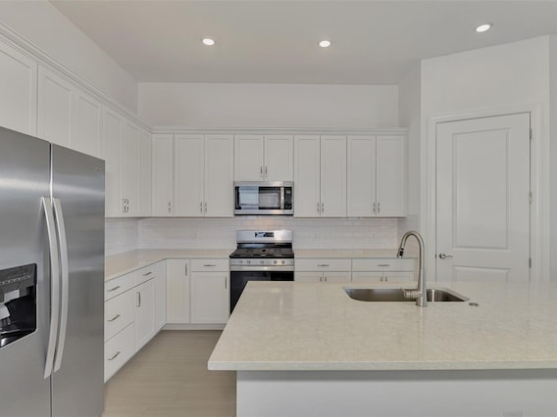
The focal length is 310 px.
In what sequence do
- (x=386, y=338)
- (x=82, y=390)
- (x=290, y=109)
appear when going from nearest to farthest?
(x=386, y=338) → (x=82, y=390) → (x=290, y=109)

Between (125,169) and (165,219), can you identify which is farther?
(165,219)

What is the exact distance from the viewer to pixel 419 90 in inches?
132

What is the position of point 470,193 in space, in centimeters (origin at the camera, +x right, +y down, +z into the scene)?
(192, -15, 310)

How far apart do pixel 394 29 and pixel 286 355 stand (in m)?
2.89

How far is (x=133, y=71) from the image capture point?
145 inches

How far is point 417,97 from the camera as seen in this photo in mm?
3414

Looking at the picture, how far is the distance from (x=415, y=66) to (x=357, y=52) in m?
0.76

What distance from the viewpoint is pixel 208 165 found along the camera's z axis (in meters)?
3.74

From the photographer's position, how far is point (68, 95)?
7.31 ft

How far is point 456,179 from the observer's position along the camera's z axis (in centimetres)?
317

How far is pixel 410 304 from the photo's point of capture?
5.10ft

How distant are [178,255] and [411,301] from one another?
258cm

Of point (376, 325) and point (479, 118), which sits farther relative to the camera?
point (479, 118)

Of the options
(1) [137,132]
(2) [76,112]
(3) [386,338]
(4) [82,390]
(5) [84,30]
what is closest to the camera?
(3) [386,338]

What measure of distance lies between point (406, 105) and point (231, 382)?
3478 millimetres

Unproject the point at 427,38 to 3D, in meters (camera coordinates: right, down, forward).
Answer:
(1.39, -1.59, 2.91)

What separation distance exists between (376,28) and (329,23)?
1.41 feet

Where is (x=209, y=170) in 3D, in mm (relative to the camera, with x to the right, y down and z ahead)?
(-820, -448, 3742)

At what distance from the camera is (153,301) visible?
10.6ft

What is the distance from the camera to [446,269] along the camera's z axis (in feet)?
10.6

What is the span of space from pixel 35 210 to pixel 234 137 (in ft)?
8.31

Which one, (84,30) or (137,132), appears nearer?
(84,30)
